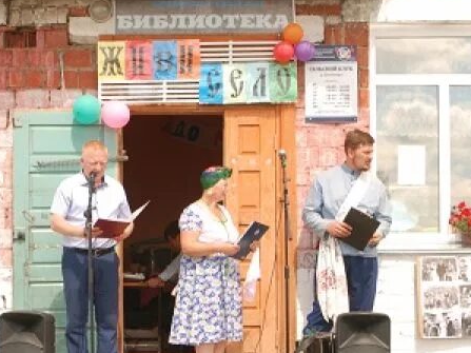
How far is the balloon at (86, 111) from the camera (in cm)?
786.3
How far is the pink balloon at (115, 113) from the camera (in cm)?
783.2
